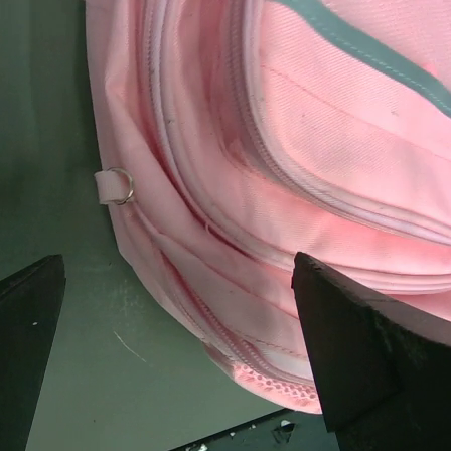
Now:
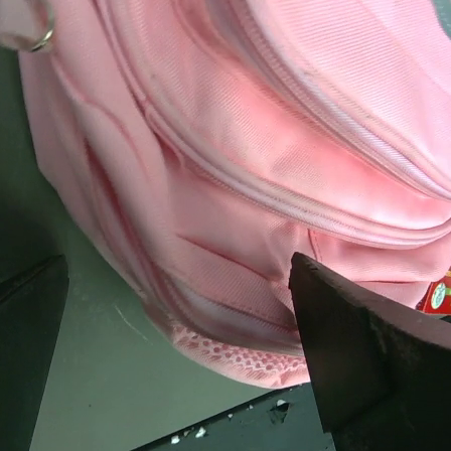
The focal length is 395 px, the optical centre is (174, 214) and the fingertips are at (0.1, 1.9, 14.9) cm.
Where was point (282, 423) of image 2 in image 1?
[287, 443]
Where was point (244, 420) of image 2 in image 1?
[246, 439]
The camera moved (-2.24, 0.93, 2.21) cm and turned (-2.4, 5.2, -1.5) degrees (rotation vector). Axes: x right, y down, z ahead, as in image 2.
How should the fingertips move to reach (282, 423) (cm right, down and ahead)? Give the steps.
Same point in image 1: (287, 443)
Lens distortion: small
With the camera's turn undone = (287, 443) rotated by (2.4, -5.2, 1.5) degrees = (241, 419)
Disparity in x = 241 - 282 = -41 px
Pixels from centre = 241 - 174 = 67 px
Depth = (focal length × move right - pixels from centre × move ahead) / disparity = (395 × (-2.24) - 67 × 2.21) / (-41) = (-884.8 - 148.07) / (-41) = -1032.87 / (-41) = 25.2 cm
Right of the camera ≈ 7.0 cm
Down from the camera ≈ 13.6 cm
Offset = (right, down, depth) - fingertips = (7.0, 13.6, 25.2) - (0.1, 1.9, 14.9) = (6.9, 11.7, 10.3) cm
Would closing now pinch that exact spot? no
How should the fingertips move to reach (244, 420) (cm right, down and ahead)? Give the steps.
Same point in image 1: (246, 439)
Lens distortion: small
With the camera's turn undone = (246, 439) rotated by (2.4, -5.2, 1.5) degrees = (203, 416)
Disparity in x = 203 - 244 = -41 px
Pixels from centre = 203 - 174 = 29 px
Depth = (focal length × move right - pixels from centre × move ahead) / disparity = (395 × (-2.24) - 29 × 2.21) / (-41) = (-884.8 - 64.09) / (-41) = -948.89 / (-41) = 23.1 cm
Right of the camera ≈ 4.1 cm
Down from the camera ≈ 12.2 cm
Offset = (right, down, depth) - fingertips = (4.1, 12.2, 23.1) - (0.1, 1.9, 14.9) = (4.0, 10.3, 8.2) cm
Would closing now pinch that exact spot? no
